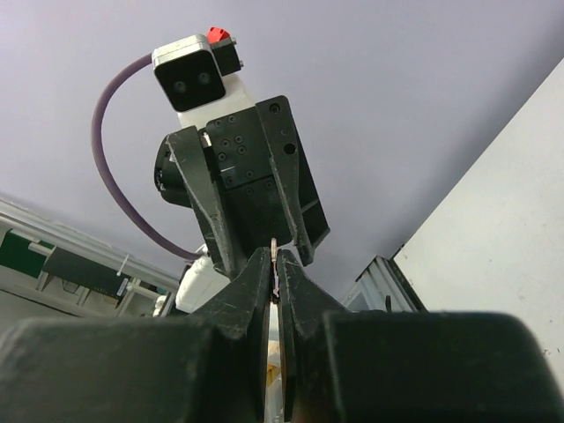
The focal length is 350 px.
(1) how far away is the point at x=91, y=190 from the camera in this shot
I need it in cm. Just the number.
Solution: 72.9
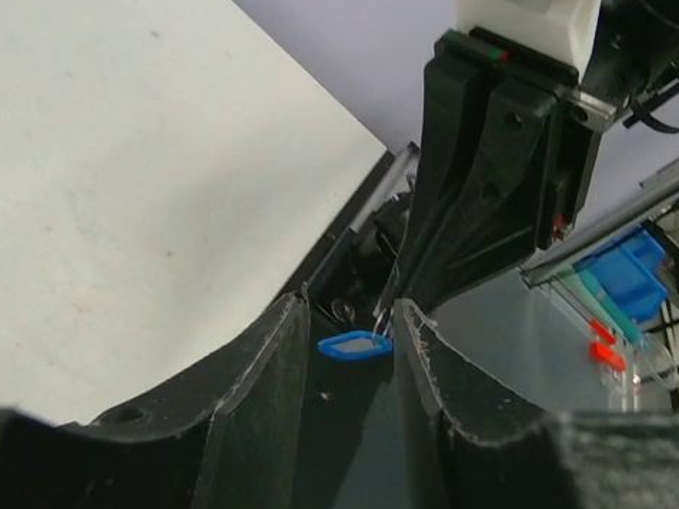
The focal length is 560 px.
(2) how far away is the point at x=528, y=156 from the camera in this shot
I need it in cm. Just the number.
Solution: 20.6
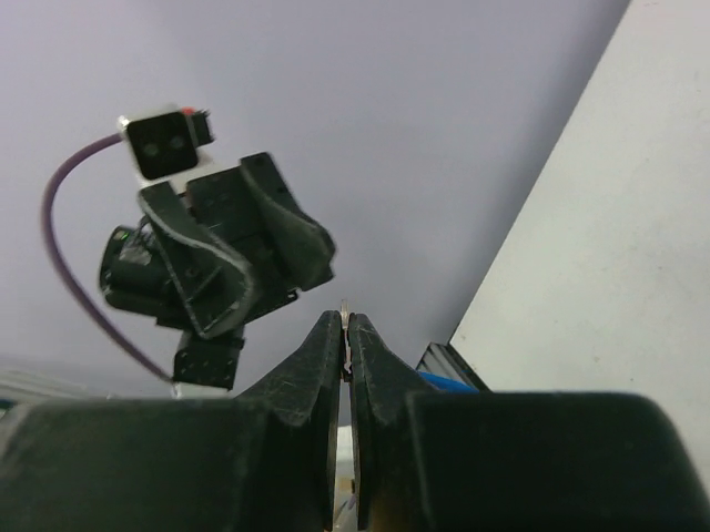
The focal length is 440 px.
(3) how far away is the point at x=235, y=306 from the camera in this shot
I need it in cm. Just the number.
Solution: 23.2
